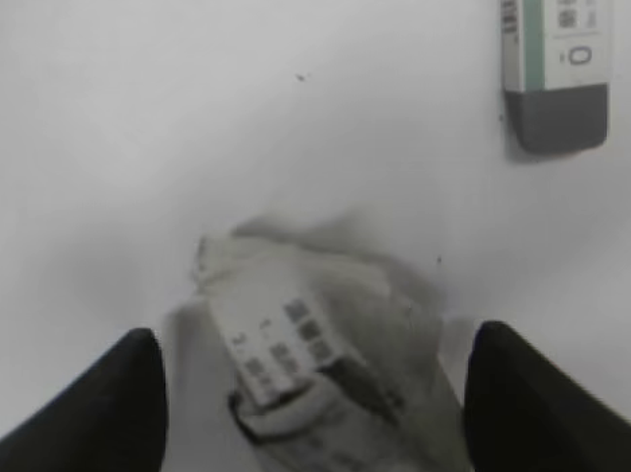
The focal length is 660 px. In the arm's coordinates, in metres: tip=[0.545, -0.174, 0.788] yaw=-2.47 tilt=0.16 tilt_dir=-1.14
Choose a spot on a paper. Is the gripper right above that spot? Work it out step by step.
Paper: pixel (330, 406)
Spot straight below the gripper: (319, 378)
Offset right in the image ≈ 0.000 m
Offset up in the image ≈ 0.002 m
Image right, in the arm's axes = (cos(yaw), sin(yaw)) = (cos(-2.47), sin(-2.47)) = (-0.783, -0.622)
Image up, in the arm's axes = (-sin(yaw), cos(yaw)) = (0.622, -0.783)
Move = offset right × image right + offset up × image up = 0.000 × (-0.783, -0.622) + 0.002 × (0.622, -0.783) = (0.001, -0.002) m
New position = tip + move = (0.545, -0.174) + (0.001, -0.002) = (0.546, -0.176) m
Length of the move = √(0.001² + (-0.002)²) = 0.002 m
Lined up (within 0.02 m)? 0.002 < 0.02, so yes
